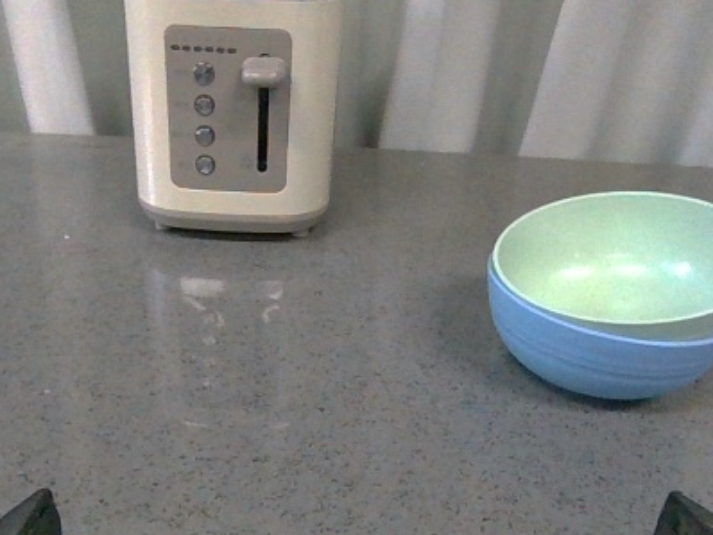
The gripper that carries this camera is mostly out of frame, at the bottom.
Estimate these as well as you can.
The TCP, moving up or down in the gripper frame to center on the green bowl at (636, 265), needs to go 3.7 inches down.
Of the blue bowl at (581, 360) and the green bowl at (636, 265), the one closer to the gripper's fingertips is the blue bowl.
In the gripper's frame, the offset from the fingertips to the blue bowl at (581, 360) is 5.4 inches right, 4.1 inches down and 9.0 inches forward.
